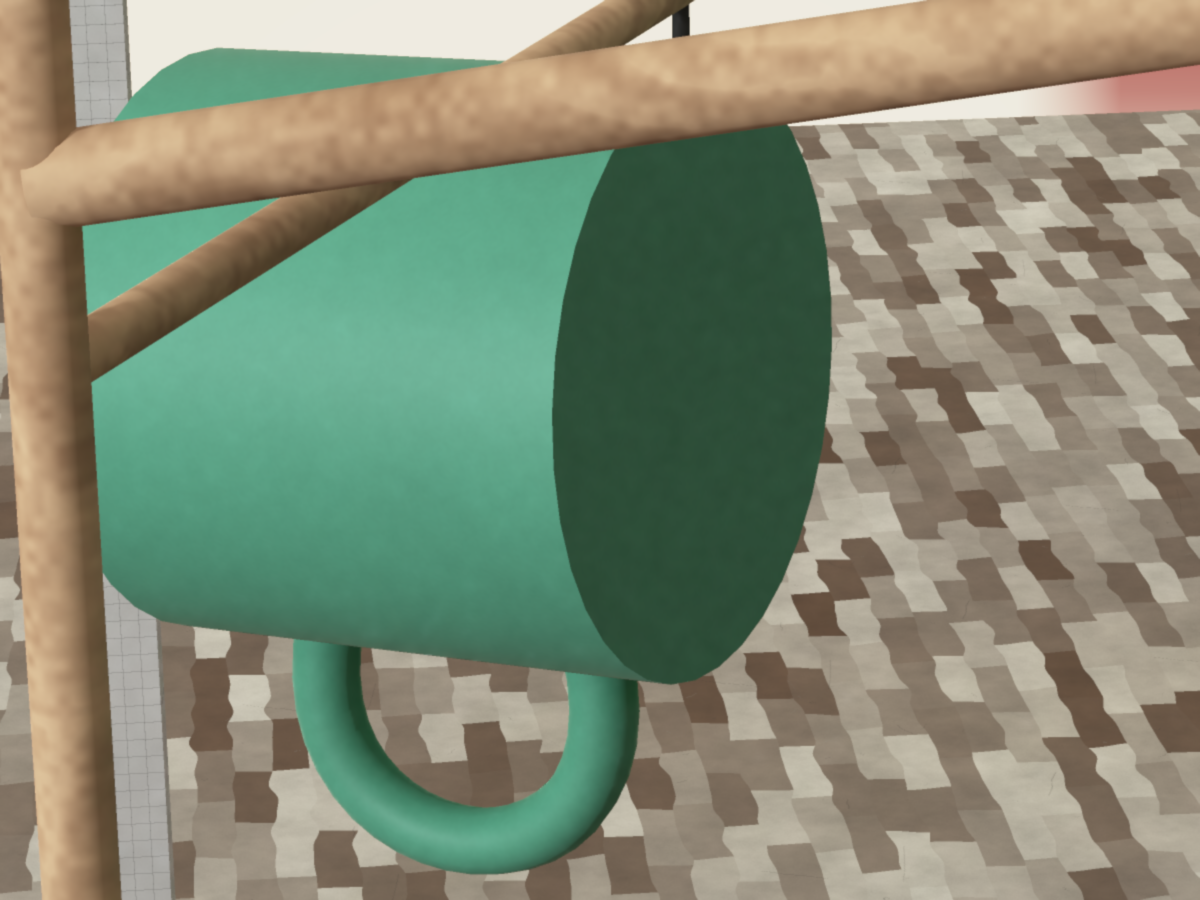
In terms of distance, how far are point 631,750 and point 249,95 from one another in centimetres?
10.7

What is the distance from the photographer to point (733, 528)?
593 millimetres

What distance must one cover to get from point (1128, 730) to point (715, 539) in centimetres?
245.0

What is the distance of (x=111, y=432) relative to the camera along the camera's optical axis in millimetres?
578

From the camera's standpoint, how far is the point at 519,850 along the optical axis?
2.009 ft

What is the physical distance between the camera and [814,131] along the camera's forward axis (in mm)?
4585

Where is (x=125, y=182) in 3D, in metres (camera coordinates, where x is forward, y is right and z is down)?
(0.427, -0.047, -0.027)

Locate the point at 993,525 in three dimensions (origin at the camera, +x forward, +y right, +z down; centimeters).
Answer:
(340.8, 31.4, 6.0)

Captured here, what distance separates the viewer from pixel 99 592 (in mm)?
447

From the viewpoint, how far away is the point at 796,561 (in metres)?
3.338

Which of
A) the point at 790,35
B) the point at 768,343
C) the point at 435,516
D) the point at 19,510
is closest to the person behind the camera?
the point at 790,35

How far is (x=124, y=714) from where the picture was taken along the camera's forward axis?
2279 mm

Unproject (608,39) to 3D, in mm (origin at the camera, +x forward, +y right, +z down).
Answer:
(540, 1, -52)

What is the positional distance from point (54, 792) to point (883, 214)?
3.846m

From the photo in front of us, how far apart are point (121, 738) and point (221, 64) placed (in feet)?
5.611

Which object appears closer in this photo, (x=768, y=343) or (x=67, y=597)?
(x=67, y=597)

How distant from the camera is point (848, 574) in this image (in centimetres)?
330.9

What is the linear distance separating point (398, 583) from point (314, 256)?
0.148ft

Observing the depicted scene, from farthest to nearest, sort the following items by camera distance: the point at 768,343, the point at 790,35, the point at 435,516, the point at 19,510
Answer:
the point at 768,343
the point at 435,516
the point at 19,510
the point at 790,35

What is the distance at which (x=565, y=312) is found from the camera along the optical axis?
54.5 centimetres

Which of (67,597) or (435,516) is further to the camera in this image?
(435,516)

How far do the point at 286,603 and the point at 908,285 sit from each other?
3.475m
